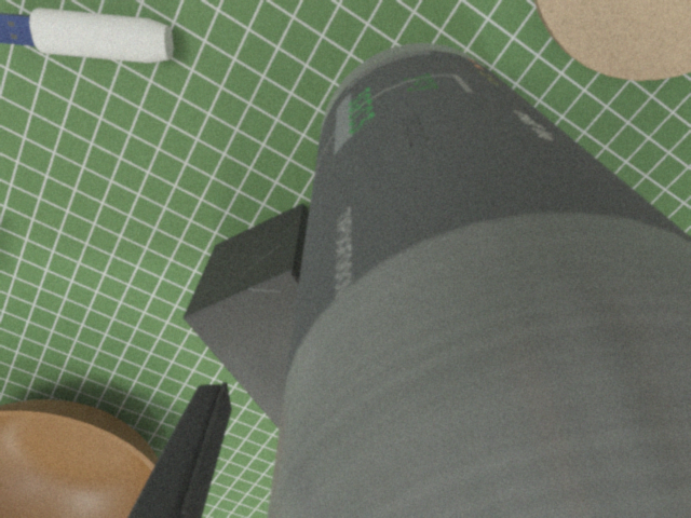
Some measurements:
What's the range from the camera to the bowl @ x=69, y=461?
Somewhere near 10 inches.

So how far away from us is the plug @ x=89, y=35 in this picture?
Estimated at 6 inches.

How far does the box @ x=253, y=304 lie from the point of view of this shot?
Somewhere near 6 inches.

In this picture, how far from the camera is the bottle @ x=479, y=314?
The bottle @ x=479, y=314 sits about 2 inches away.

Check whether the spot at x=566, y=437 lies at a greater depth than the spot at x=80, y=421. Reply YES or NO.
NO.

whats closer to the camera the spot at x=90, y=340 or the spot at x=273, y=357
The nearer one is the spot at x=273, y=357.

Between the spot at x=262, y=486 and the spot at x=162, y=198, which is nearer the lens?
It looks like the spot at x=162, y=198 is nearer.

